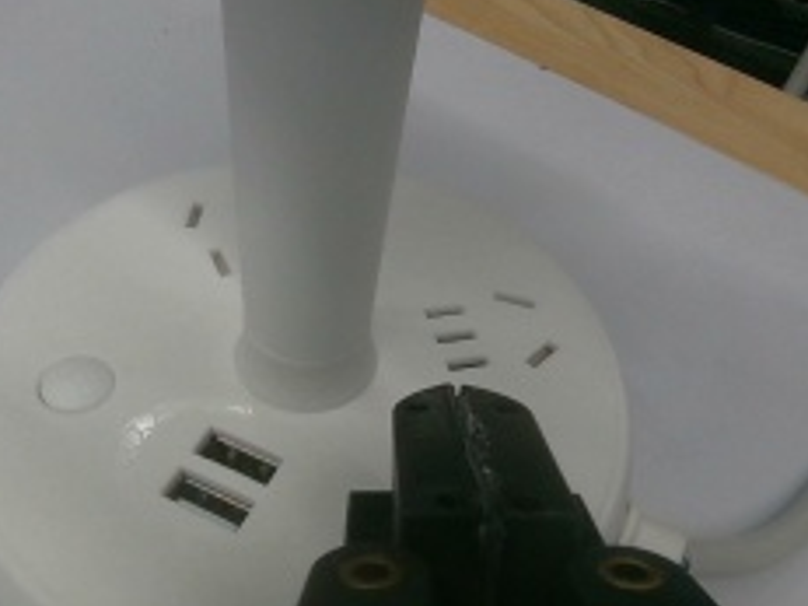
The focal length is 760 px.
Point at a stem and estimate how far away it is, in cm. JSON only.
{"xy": [320, 166], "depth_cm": 9.2}
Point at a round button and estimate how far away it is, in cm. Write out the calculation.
Location: (75, 380)
Edge pixels: (51, 408), (98, 361)
Size in pixels = √((98 − 51)² + (408 − 361)²) = 66 px
Physical size ≈ 1.1 cm
Depth = focal length × physical size ÷ size in pixels = 760 × 1.1 ÷ 66 = 12.7 cm
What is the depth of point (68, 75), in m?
0.226
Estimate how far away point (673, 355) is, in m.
0.186
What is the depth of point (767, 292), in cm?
20.4
